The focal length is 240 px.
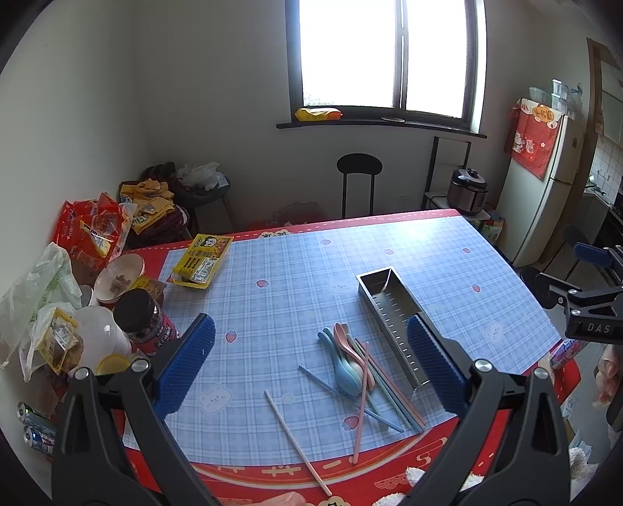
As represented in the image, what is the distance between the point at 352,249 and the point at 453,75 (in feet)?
5.513

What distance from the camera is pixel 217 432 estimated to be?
30.0cm

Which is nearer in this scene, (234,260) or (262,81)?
(234,260)

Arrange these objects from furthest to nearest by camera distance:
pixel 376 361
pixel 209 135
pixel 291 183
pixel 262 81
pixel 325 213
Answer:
pixel 325 213, pixel 291 183, pixel 209 135, pixel 262 81, pixel 376 361

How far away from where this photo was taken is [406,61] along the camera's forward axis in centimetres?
109.3

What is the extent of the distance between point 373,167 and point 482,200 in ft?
2.596

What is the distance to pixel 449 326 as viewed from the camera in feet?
1.482

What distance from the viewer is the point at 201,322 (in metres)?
0.099

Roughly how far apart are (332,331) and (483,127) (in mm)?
1913

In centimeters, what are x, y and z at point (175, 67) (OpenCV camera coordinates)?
(-71.5, -96.2, 83.0)

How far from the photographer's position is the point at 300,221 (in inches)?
56.76

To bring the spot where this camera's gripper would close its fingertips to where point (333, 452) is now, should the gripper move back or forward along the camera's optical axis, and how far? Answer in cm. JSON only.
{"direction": "forward", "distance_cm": 15.1}

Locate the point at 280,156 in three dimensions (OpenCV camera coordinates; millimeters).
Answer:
(-178, -529, 1286)

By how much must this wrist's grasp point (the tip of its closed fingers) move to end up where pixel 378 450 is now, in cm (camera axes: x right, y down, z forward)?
(10.8, 29.1, 14.5)

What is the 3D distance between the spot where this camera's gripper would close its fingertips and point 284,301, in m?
0.414

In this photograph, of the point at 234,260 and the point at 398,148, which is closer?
the point at 234,260

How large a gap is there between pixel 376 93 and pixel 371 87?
5.6 centimetres

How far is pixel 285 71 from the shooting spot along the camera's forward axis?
1.005 metres

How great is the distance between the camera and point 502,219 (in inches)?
61.49

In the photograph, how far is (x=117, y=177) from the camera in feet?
2.534

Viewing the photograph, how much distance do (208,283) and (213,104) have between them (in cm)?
102.7

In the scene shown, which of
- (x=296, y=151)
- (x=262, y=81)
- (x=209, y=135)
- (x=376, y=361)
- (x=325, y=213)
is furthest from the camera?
(x=325, y=213)

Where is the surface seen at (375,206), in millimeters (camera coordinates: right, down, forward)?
(444, -306, 1618)

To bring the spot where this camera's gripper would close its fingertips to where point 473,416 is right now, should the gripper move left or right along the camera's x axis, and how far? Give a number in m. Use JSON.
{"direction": "right", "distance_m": 0.045}

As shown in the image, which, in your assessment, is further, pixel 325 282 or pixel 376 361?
pixel 325 282

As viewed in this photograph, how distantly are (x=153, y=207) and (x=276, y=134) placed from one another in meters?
0.754

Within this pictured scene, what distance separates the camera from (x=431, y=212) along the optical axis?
0.808 m
